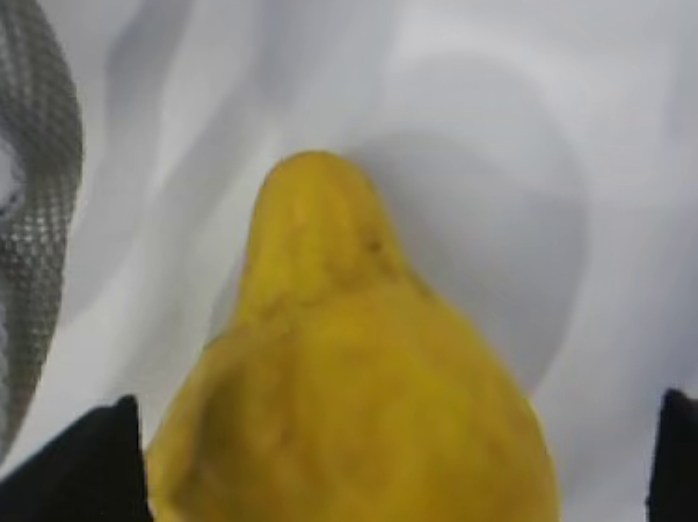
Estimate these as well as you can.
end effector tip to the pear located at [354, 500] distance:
0.009 metres
